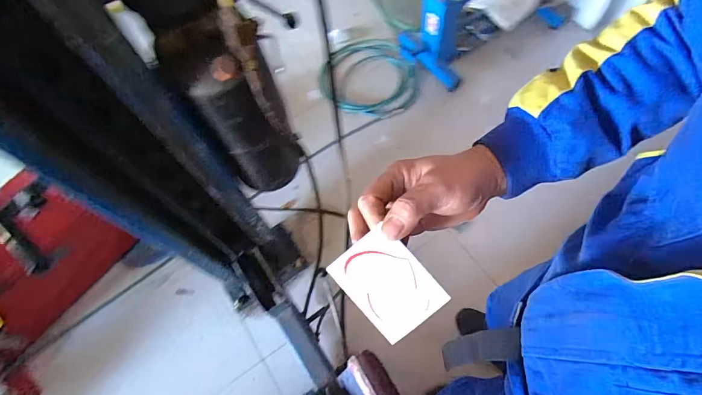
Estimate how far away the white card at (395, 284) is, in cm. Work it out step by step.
Endpoints: (353, 244), (422, 323)
Real size ~ 8.2 cm
Size in the image = sqrt((422 - 353)**2 + (323 - 244)**2) = 105 px
Focal length ~ 380 px
Depth = focal length * real size / size in the image = 380 * 8.2 / 105 = 29.7 cm
